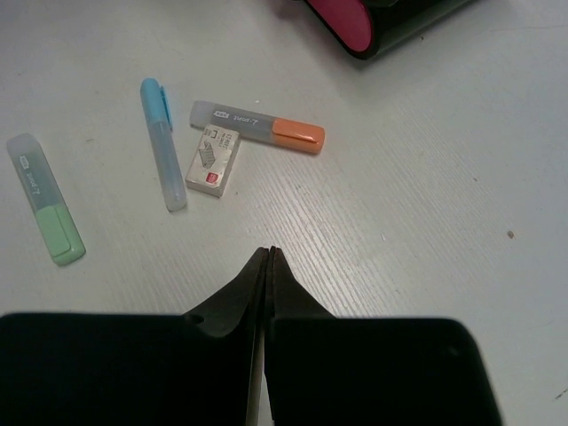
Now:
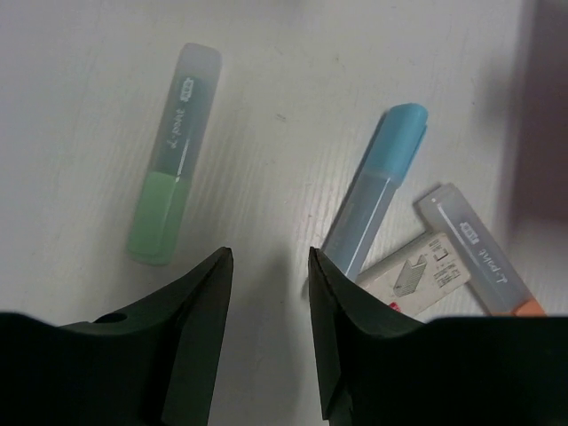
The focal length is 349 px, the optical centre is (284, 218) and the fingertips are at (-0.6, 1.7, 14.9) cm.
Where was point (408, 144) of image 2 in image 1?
[156, 98]
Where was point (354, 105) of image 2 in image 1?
[123, 105]
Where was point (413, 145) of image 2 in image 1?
[159, 97]
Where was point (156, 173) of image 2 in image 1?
[39, 210]
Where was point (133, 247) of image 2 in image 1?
[54, 253]
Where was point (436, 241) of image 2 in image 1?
[206, 130]
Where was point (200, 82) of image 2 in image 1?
[29, 154]
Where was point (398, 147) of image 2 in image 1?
[152, 104]
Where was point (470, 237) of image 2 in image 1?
[223, 115]
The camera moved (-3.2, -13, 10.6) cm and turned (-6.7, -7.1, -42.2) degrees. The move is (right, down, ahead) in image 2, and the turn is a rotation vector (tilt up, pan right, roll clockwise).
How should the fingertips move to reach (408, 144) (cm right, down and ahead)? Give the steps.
In image 1: (156, 98)
Lens distortion: small
With the camera's turn undone = (156, 98) rotated by (6.7, 7.1, 42.2) degrees = (325, 14)
Shift in y = 14 - 144 = -130 px
Pixels from centre = 14 - 218 = -204 px
Depth = (focal length · move down - pixels from centre · move ahead) / shift = (349 · (-13) - (-204) · 10.6) / (-130) = (-4537 - (-2162.4)) / (-130) = -2374.6 / (-130) = 18.3 cm
Right of the camera = (x - centre x) · depth / focal length = (408 - 284) · 18.3 / 349 = 6.5 cm
Down from the camera = (y - centre y) · depth / focal length = (144 - 218) · 18.3 / 349 = -3.9 cm
Offset = (right, down, depth) - fingertips = (6.5, -3.9, 18.3) - (-0.6, 1.7, 14.9) = (7.1, -5.6, 3.4) cm
Is that point where the fingertips would close? no
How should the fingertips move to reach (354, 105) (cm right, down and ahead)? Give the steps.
In image 1: (123, 105)
Lens distortion: small
With the camera's turn undone = (123, 105) rotated by (6.7, 7.1, 42.2) degrees = (294, -2)
Shift in y = -2 - 105 = -107 px
Pixels from centre = -2 - 218 = -220 px
Depth = (focal length · move down - pixels from centre · move ahead) / shift = (349 · (-13) - (-220) · 10.6) / (-107) = (-4537 - (-2332)) / (-107) = -2205 / (-107) = 20.6 cm
Right of the camera = (x - centre x) · depth / focal length = (354 - 284) · 20.6 / 349 = 4.1 cm
Down from the camera = (y - centre y) · depth / focal length = (105 - 218) · 20.6 / 349 = -6.7 cm
Offset = (right, down, depth) - fingertips = (4.1, -6.7, 20.6) - (-0.6, 1.7, 14.9) = (4.7, -8.4, 5.7) cm
Is that point where the fingertips would close? no
